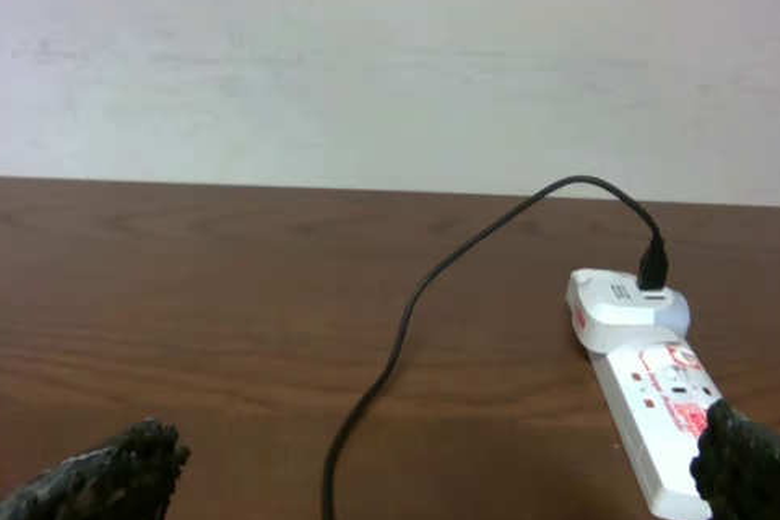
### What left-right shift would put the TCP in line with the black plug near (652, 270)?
From here, 5.7 in right.

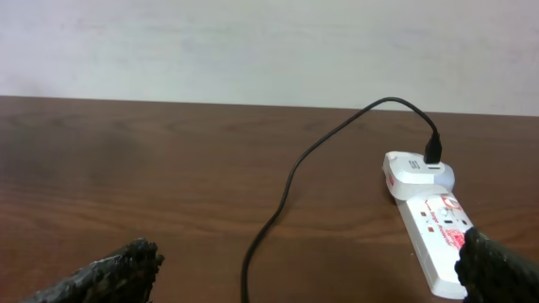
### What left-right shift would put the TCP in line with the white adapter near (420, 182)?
From here, 5.1 in right.

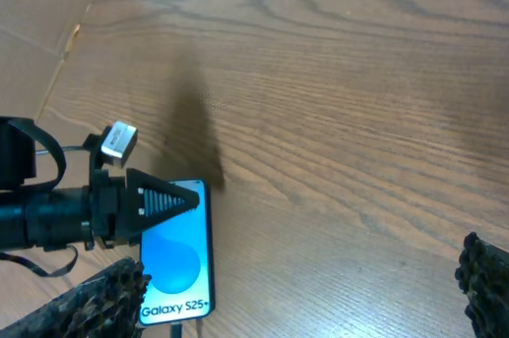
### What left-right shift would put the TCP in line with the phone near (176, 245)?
From here, 4.9 in left.

